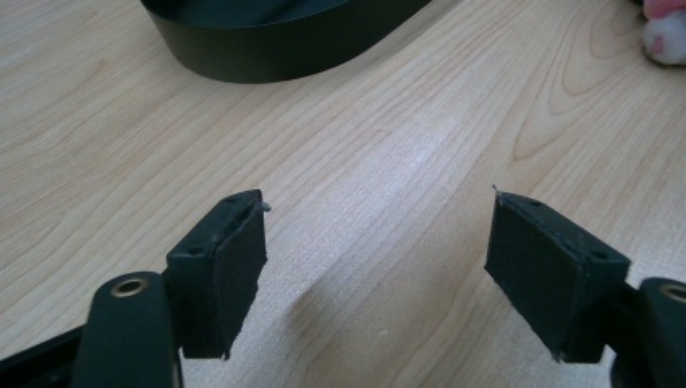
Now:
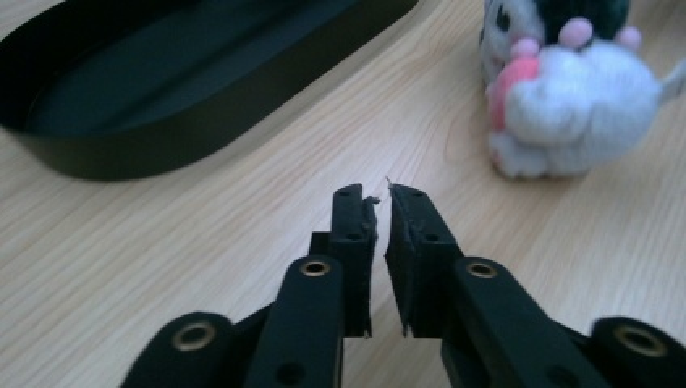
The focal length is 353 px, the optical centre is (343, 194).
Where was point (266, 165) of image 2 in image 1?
[411, 64]
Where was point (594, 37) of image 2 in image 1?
out of view
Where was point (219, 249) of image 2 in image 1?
[386, 131]
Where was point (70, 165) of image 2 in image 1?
[230, 63]
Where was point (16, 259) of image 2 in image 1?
[195, 143]
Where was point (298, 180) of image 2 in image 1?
[447, 75]
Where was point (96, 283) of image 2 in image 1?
[275, 160]
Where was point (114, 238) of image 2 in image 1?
[280, 125]
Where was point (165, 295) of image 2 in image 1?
[345, 167]
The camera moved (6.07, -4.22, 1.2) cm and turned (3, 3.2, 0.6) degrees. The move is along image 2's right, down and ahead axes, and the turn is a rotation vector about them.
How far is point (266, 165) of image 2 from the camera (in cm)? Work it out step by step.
Match in image 1: (411, 64)
Lens distortion: small
With the camera's turn undone = (411, 64) rotated by (-3, -3.2, -0.6) degrees = (389, 85)
Shift in x = 389 - 266 = 123 px
Pixels from centre = 389 - 343 = 46 px
Depth = (focal length · move right - pixels from centre · move ahead) / shift = (353 · 6.07 - 46 · 1.2) / 123 = (2142.71 - 55.2) / 123 = 2087.51 / 123 = 17.0 cm
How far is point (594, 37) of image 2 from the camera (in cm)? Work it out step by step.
Match in image 1: out of view, so can't triangulate
Depth ≈ 12.8 cm
